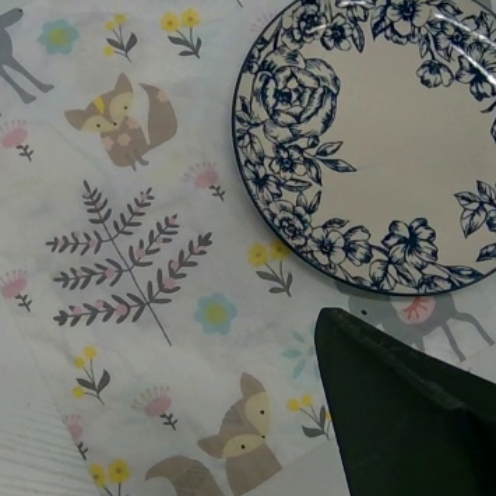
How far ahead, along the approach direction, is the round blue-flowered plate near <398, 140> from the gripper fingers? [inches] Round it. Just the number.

8

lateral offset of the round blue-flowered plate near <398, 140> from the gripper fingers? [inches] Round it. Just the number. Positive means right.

+6

